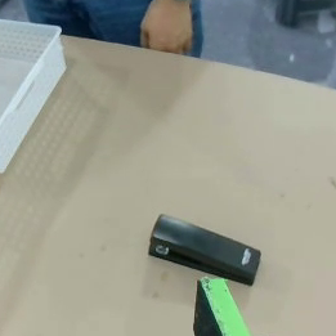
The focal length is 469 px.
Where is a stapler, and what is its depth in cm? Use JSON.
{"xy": [204, 249], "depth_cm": 45.4}
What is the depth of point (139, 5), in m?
0.785
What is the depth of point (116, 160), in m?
0.576
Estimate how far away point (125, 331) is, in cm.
47.3
